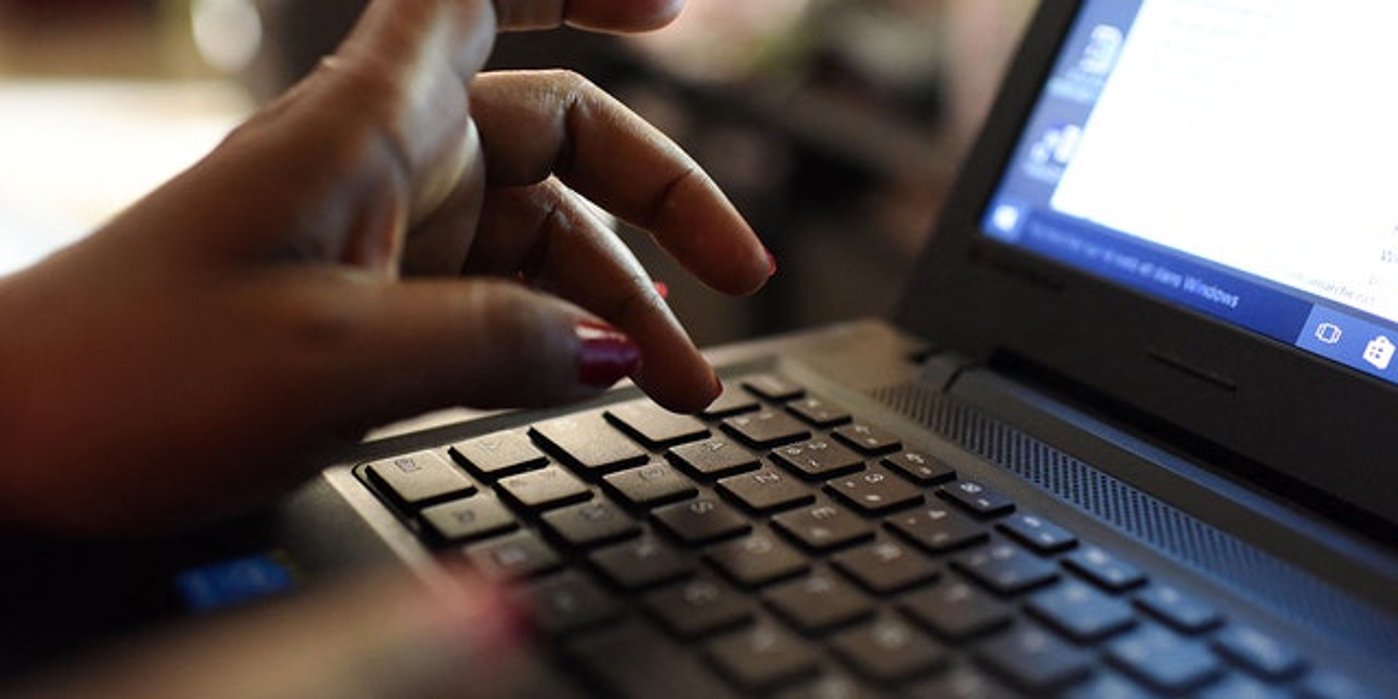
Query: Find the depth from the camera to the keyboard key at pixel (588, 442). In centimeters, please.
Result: 40.8 cm
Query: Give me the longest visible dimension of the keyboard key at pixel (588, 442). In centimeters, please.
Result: 2.4 cm
